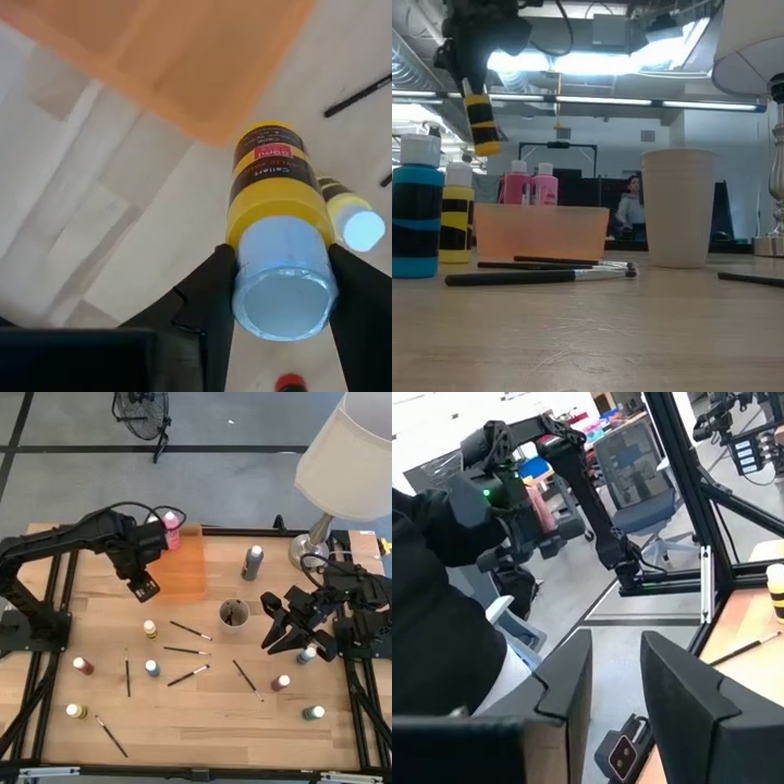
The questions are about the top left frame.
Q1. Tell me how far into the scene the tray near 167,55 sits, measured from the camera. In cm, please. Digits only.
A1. 28.5

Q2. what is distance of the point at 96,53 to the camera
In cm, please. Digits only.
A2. 28.9

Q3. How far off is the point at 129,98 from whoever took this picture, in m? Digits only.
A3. 0.296

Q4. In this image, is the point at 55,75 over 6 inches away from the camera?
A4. Yes.

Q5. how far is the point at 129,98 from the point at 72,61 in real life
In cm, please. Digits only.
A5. 5.1

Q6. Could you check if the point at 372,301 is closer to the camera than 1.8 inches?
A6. No.

